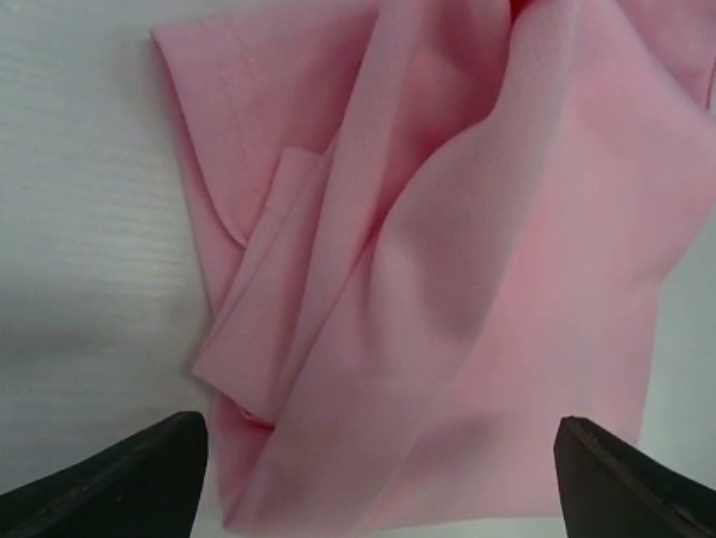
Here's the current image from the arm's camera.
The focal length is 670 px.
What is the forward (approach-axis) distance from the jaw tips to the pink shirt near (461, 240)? ~24 millimetres.
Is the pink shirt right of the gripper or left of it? Right.
